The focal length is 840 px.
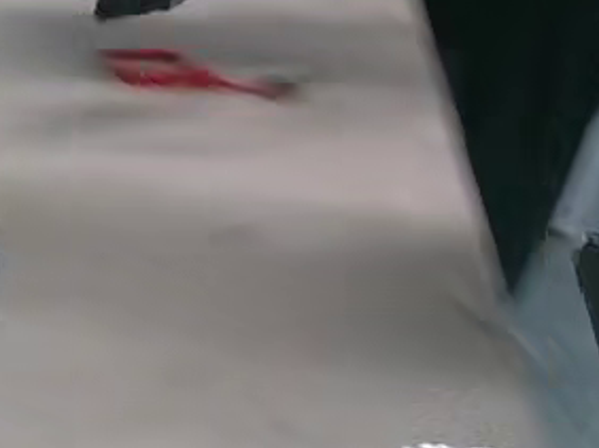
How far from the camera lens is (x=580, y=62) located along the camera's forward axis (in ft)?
2.847

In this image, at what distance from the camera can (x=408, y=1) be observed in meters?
0.567

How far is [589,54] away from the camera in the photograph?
857mm

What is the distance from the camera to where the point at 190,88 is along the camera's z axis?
0.455 metres

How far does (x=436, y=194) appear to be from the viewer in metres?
0.402

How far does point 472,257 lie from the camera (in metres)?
0.368

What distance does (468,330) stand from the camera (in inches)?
13.19

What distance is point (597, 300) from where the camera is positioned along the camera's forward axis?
0.100 meters
